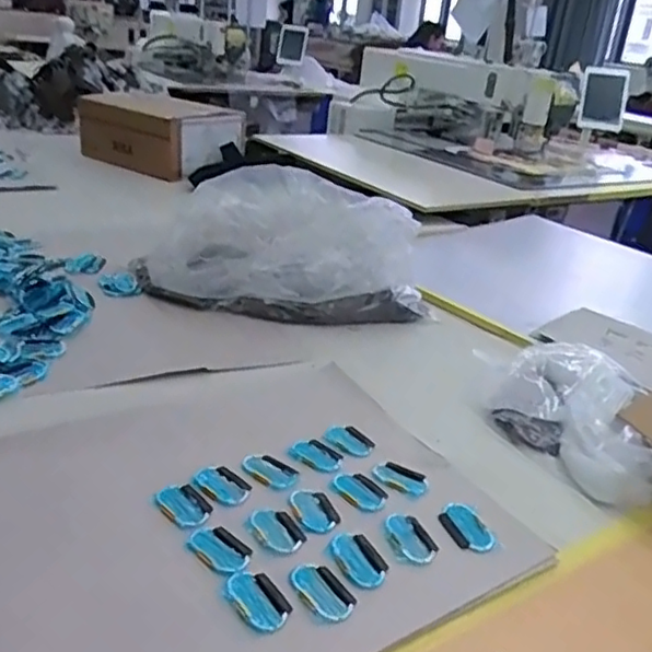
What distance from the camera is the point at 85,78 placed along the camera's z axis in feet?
6.736

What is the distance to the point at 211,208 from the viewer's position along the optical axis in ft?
3.470

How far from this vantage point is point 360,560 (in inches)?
23.49

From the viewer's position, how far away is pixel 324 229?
104.0cm

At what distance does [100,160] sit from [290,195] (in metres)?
0.843

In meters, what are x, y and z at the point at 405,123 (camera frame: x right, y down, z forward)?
(0.261, -0.668, 2.291)

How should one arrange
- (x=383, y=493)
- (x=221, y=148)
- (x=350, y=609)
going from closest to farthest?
(x=350, y=609) → (x=383, y=493) → (x=221, y=148)

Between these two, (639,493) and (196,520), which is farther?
(639,493)

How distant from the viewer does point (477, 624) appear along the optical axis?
0.559m

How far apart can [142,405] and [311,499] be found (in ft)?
0.725

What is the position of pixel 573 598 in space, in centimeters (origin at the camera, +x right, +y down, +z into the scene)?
(21.1, 23.2, 59.2)

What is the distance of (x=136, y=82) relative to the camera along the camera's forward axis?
6.990 feet

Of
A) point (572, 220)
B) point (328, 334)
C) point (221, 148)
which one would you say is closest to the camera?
point (328, 334)

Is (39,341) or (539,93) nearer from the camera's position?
(39,341)

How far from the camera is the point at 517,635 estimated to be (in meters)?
0.552

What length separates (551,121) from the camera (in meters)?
1.959

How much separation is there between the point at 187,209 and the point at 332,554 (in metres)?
0.640

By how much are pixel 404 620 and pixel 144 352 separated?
0.604 m

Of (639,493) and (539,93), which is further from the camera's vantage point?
(539,93)

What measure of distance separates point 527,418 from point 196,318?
0.506m

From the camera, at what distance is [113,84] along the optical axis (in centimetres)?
207.9

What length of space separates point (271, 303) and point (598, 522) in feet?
1.754

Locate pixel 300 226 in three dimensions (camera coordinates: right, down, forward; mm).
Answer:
(-38, -147, 1036)
